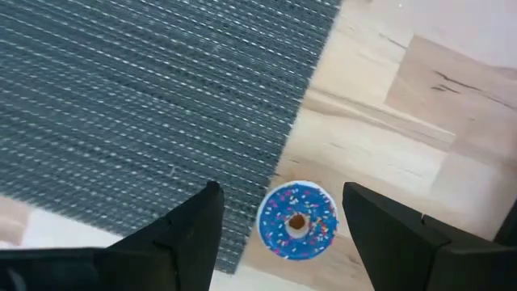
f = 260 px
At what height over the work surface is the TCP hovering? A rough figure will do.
6 centimeters
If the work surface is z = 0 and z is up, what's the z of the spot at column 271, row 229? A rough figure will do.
2 centimeters
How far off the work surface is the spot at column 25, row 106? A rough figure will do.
0 centimeters
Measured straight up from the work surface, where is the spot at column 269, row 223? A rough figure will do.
2 centimeters
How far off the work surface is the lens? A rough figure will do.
16 centimeters
